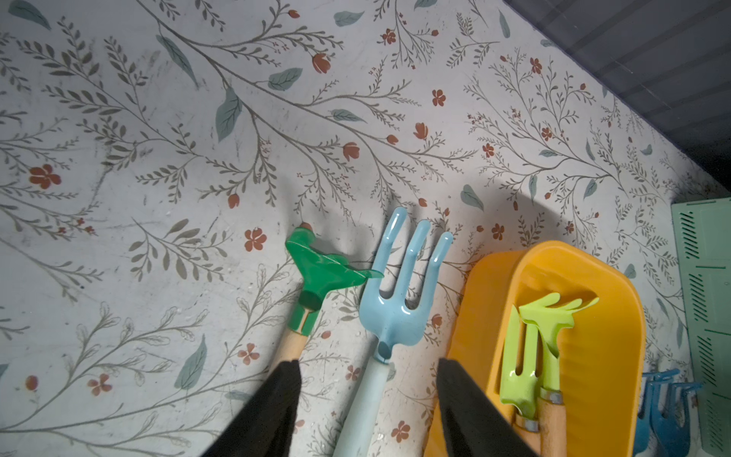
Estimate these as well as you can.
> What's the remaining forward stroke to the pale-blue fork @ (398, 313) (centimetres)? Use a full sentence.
In the pointing direction, the distance still to close between the jaws and the pale-blue fork @ (398, 313) is 10.4 centimetres.
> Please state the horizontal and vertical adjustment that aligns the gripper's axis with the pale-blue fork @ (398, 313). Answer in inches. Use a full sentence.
To center the pale-blue fork @ (398, 313) on the tool axis, the gripper moves 1.1 inches to the right and 2.9 inches down.
